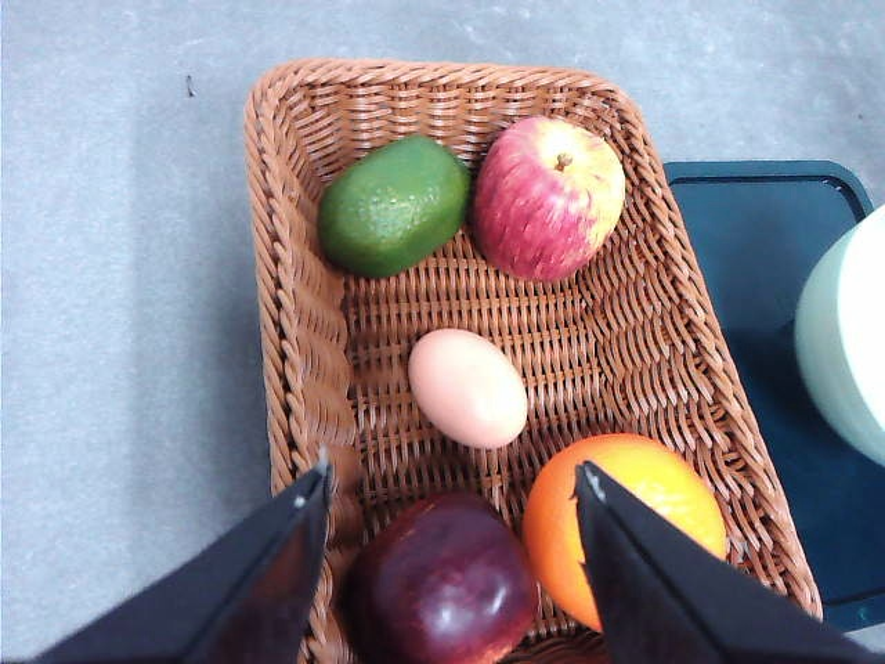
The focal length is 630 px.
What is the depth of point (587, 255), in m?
0.30
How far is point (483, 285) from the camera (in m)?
0.33
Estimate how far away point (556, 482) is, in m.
0.25
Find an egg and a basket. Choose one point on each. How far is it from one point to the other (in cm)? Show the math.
Egg: at (469, 389), depth ≈ 26.3 cm
Basket: at (297, 318), depth ≈ 25.0 cm
Offset across the image ≈ 7.4 cm
Depth offset = 26.3 - 25.0 = 1.3 cm
Total distance = sqrt(offset across the image^2 + depth offset^2) = sqrt(7.4^2 + 1.3^2) = 7.5 cm
